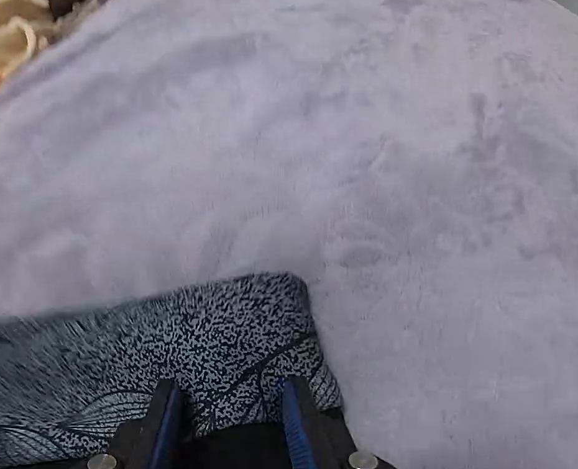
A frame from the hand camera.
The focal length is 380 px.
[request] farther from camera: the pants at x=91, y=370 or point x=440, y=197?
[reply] point x=440, y=197
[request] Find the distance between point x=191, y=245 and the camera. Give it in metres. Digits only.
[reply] 0.167
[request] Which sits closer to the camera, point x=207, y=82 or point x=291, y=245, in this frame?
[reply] point x=291, y=245
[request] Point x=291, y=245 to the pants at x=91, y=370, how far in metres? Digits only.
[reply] 0.093
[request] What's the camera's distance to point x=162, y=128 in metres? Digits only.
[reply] 0.231
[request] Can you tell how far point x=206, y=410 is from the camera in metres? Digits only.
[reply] 0.109
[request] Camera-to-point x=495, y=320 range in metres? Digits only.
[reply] 0.125
